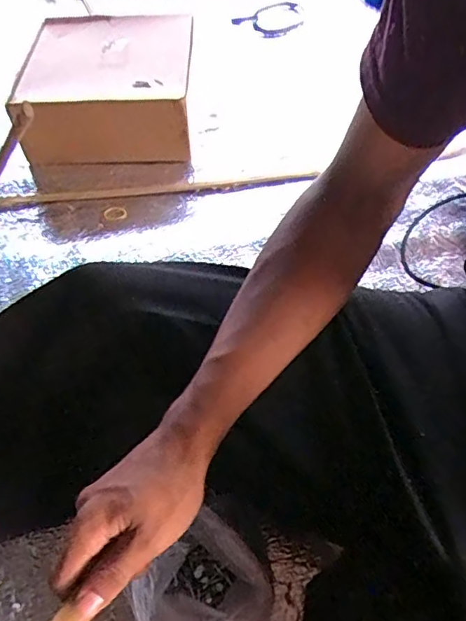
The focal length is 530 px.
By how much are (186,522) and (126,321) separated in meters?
0.169

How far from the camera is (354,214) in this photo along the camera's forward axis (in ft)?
1.241

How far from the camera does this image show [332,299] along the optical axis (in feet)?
1.287

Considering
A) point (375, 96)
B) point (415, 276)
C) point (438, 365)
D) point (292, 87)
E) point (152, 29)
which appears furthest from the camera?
point (292, 87)

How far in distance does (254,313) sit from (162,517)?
0.150 meters

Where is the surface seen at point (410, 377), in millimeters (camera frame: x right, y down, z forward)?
(143, 54, 428)

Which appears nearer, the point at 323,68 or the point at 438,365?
the point at 438,365

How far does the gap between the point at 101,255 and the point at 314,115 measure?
62.0cm

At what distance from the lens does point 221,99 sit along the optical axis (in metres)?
0.898

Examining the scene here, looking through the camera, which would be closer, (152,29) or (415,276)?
(415,276)

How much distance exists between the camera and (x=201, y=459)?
0.344 meters

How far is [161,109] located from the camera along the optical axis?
74.6 cm

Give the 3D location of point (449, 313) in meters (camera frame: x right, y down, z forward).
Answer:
(0.180, 0.003, 0.447)

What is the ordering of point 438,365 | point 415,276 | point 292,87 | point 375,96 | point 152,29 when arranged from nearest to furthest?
point 375,96
point 438,365
point 415,276
point 152,29
point 292,87

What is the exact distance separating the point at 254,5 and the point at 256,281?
0.987 meters

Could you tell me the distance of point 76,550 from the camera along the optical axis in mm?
319

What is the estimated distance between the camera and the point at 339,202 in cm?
38.4

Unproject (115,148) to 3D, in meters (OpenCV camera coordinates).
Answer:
(-0.169, -0.233, 0.784)

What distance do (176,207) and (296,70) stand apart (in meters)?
0.514

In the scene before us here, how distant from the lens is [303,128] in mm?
1084

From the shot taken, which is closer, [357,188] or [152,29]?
[357,188]

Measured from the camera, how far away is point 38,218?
74.4 cm

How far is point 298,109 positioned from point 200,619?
3.115 ft
